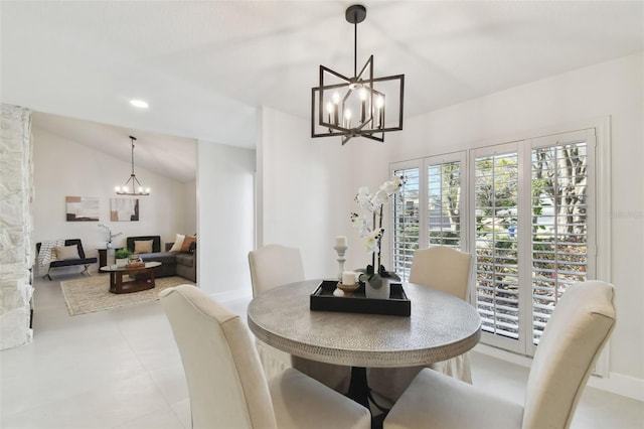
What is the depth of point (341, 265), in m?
1.754
